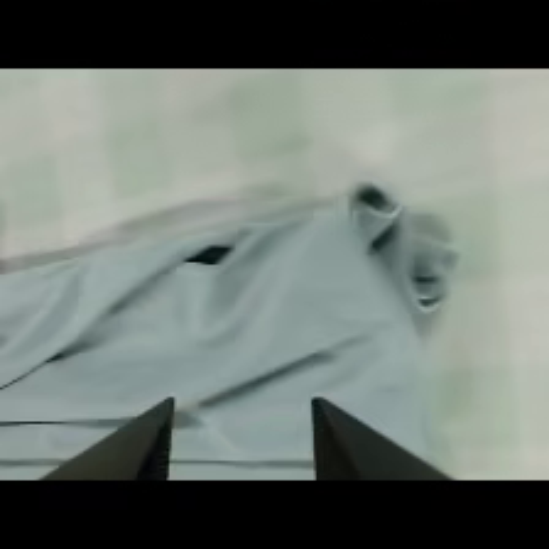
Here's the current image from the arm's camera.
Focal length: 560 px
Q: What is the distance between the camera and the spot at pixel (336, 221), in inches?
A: Looks like 11.2 inches.
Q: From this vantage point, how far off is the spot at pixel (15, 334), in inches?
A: 15.2 inches, roughly.
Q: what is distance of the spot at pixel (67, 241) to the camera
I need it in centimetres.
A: It's roughly 36.0 centimetres from the lens.
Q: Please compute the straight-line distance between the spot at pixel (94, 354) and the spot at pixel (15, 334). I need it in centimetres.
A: Somewhere around 6.5 centimetres.
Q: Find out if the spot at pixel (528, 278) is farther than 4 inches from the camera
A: yes
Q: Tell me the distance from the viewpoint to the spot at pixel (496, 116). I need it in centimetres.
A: Its depth is about 25.1 centimetres.
